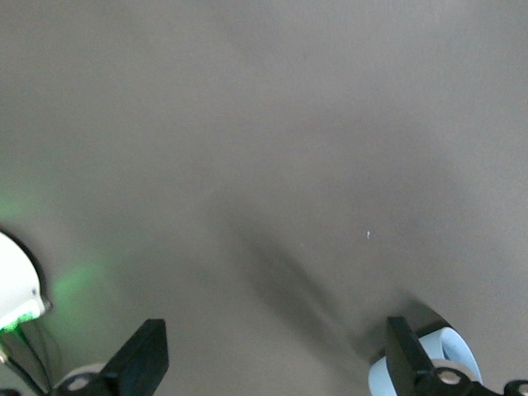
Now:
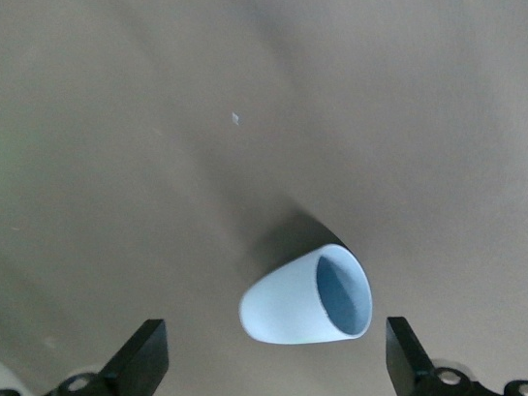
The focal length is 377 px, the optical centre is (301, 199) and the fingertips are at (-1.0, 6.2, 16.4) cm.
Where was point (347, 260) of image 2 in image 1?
[456, 341]
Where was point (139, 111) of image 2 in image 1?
[287, 228]
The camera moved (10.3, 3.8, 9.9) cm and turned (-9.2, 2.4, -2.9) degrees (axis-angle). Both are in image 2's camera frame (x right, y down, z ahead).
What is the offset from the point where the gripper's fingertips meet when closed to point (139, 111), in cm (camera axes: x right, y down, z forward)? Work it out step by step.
In image 1: (287, 228)
Lens distortion: small
Without the rotation = (287, 228) rotated by (9.2, -2.4, 2.9) degrees = (271, 166)
Parallax in x = 271 - 139 = 132 px
Pixels from centre = 271 - 301 = -30 px
Depth = (focal length × move right - pixels from centre × move ahead) / parallax = (377 × 10.3 - (-30) × 9.9) / 132 = (3883.1 - (-297)) / 132 = 4180.1 / 132 = 31.7 cm
Right of the camera = (x - centre x) × depth / focal length = (139 - 301) × 31.7 / 377 = -13.6 cm
Down from the camera = (y - centre y) × depth / focal length = (111 - 199) × 31.7 / 377 = -7.4 cm
From the fingertips = (right, down, depth) - fingertips = (-13.6, -7.4, 31.7) - (-1.0, 6.2, 16.4) = (-12.6, -13.6, 15.3) cm
Would closing now pinch that exact spot? no
